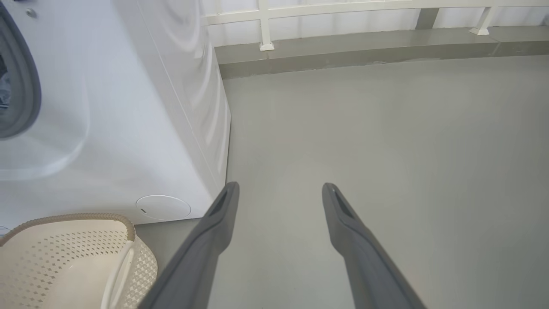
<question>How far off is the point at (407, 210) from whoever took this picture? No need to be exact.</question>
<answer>Depth: 0.50 metres.</answer>
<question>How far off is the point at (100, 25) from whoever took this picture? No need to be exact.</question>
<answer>Depth: 0.21 metres.</answer>
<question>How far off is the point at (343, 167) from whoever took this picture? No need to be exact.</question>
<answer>Depth: 0.61 metres.</answer>
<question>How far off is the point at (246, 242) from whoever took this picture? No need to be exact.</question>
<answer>Depth: 0.48 metres.</answer>
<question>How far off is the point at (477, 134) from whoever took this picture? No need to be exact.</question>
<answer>Depth: 0.66 metres.</answer>
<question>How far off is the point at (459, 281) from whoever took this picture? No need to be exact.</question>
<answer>Depth: 0.39 metres.</answer>
